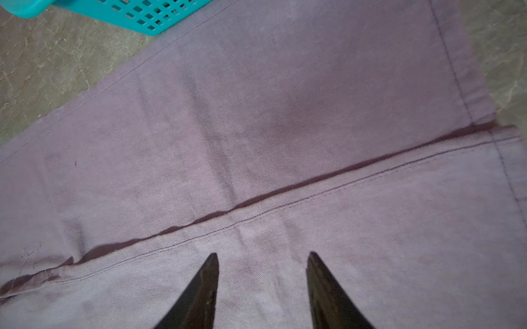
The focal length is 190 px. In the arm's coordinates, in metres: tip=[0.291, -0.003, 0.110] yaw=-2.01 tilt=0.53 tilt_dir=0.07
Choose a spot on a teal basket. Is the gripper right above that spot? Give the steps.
Teal basket: pixel (145, 16)
Going straight down, the gripper lands at: (284, 212)
Offset right in the picture ≈ -0.131 m
Offset up in the picture ≈ 0.183 m
Picture right, in the arm's axes = (cos(yaw), sin(yaw)) = (cos(-2.01), sin(-2.01)) = (-0.425, -0.905)
Picture up, in the arm's axes = (-sin(yaw), cos(yaw)) = (0.905, -0.425)
Move = offset right · picture right + offset up · picture up = -0.131 · (-0.425, -0.905) + 0.183 · (0.905, -0.425) = (0.221, 0.041) m
Target = tip + move = (0.291, -0.003) + (0.221, 0.041) = (0.512, 0.038) m
Distance to move = √(0.221² + 0.041²) = 0.225 m
Lined up (within 0.02 m)? 0.225 ≥ 0.02, so no
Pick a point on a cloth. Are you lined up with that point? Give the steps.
Cloth: pixel (275, 94)
Going straight down, the gripper lands at: (284, 212)
Offset right in the picture ≈ -0.009 m
Offset up in the picture ≈ 0.112 m
Picture right, in the arm's axes = (cos(yaw), sin(yaw)) = (cos(-2.01), sin(-2.01)) = (-0.425, -0.905)
Picture up, in the arm's axes = (-sin(yaw), cos(yaw)) = (0.905, -0.425)
Move = offset right · picture right + offset up · picture up = -0.009 · (-0.425, -0.905) + 0.112 · (0.905, -0.425) = (0.105, -0.039) m
Target = tip + move = (0.291, -0.003) + (0.105, -0.039) = (0.396, -0.042) m
Distance to move = √(0.105² + (-0.039)²) = 0.112 m
Lined up (within 0.02 m)? 0.112 ≥ 0.02, so no
